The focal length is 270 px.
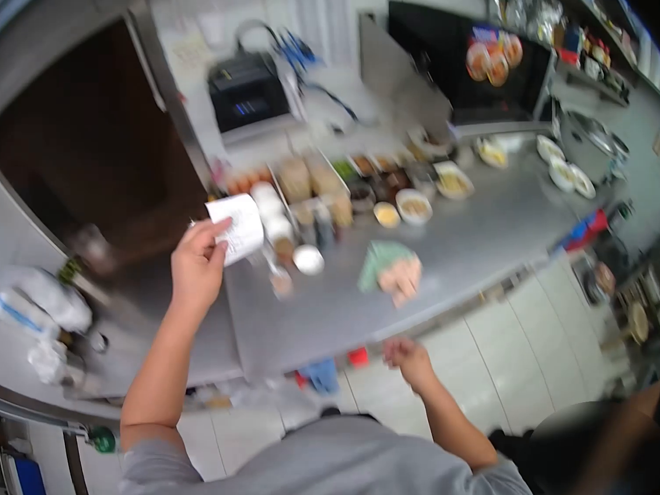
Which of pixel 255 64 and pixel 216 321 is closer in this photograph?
pixel 255 64

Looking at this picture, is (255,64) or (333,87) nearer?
(255,64)

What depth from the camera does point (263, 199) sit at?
0.823m

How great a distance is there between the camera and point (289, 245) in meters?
0.729

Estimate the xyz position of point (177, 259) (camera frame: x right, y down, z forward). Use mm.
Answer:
(-188, 14, 294)

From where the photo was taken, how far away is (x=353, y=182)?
0.836 meters

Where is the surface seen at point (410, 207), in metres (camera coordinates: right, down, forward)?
(0.258, -0.127, 0.825)

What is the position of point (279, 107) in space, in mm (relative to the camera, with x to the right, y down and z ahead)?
(-96, -287, 489)

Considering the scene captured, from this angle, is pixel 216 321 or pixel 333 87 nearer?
pixel 216 321

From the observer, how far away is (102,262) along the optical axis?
30.40 inches

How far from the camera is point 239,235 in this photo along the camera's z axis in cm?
37.2

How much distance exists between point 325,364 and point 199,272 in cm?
49.2

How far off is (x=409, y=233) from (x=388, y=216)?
0.088 m

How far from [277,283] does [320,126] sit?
51.0 centimetres

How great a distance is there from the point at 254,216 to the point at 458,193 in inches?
30.69

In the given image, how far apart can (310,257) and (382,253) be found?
20.3 cm

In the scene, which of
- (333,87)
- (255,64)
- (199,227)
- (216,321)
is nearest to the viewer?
(199,227)

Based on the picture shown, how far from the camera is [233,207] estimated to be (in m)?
0.358

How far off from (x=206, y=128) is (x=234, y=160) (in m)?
0.150

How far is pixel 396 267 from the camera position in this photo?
71.8 centimetres

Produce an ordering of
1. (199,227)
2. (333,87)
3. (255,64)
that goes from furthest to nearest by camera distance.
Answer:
(333,87) → (255,64) → (199,227)

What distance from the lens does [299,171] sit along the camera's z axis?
699 mm

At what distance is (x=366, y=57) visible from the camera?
0.642 metres
